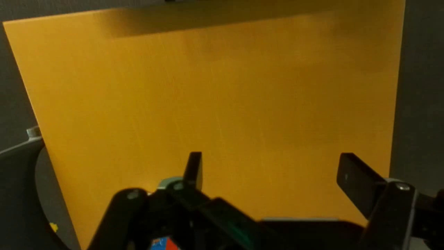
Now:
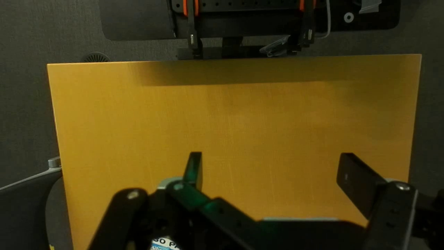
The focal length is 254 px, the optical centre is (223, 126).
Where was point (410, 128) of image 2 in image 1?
[398, 58]
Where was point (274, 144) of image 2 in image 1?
[260, 89]
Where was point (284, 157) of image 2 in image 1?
[271, 101]
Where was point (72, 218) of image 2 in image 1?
[64, 185]
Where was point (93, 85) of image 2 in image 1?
[59, 42]
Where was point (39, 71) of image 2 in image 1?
[6, 45]
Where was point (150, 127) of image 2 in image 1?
[129, 84]
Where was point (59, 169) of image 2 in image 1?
[40, 138]
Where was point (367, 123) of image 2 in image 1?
[353, 57]
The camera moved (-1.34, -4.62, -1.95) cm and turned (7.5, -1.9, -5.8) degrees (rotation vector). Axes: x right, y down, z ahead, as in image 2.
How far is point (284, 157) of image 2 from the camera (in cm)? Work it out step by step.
In image 1: (271, 101)
Lens distortion: small
With the camera's turn undone = (271, 101) rotated by (-7.5, 1.9, 5.8) degrees = (280, 140)
Disparity in y = 140 - 157 = -17 px
Pixels from centre = 140 - 126 = 14 px
Depth = (focal length × move down - pixels from centre × move ahead) / disparity = (254 × (-4.62) - 14 × (-1.95)) / (-17) = (-1173.48 - (-27.3)) / (-17) = -1146.18 / (-17) = 67.4 cm
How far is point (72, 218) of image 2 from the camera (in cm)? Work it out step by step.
In image 1: (64, 185)
Lens distortion: small
With the camera's turn undone = (64, 185) rotated by (-7.5, 1.9, 5.8) degrees = (63, 203)
Disparity in y = 203 - 218 = -15 px
Pixels from centre = 203 - 126 = 77 px
Depth = (focal length × move down - pixels from centre × move ahead) / disparity = (254 × (-4.62) - 77 × (-1.95)) / (-15) = (-1173.48 - (-150.15)) / (-15) = -1023.33 / (-15) = 68.2 cm
